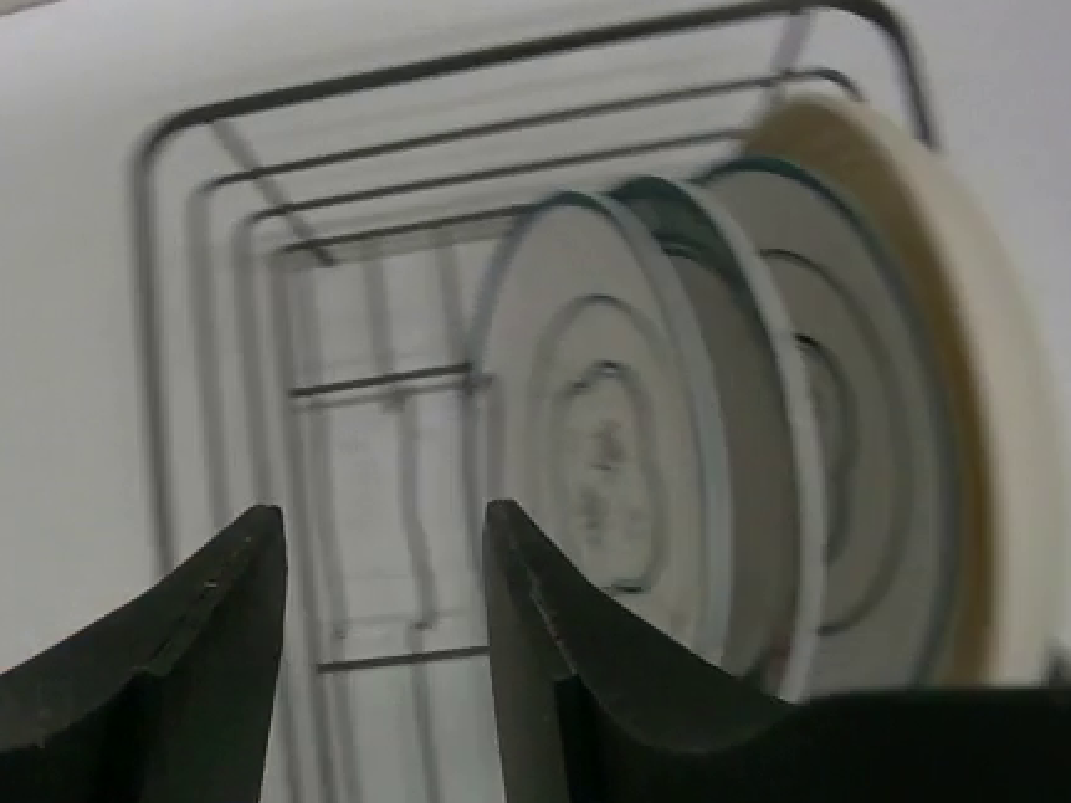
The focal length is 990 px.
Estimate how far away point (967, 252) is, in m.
0.198
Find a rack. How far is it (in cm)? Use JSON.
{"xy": [309, 386], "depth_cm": 42.0}
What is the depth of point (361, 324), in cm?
42.1
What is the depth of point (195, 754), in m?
0.090
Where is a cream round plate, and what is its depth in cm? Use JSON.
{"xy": [935, 224], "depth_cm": 20.0}
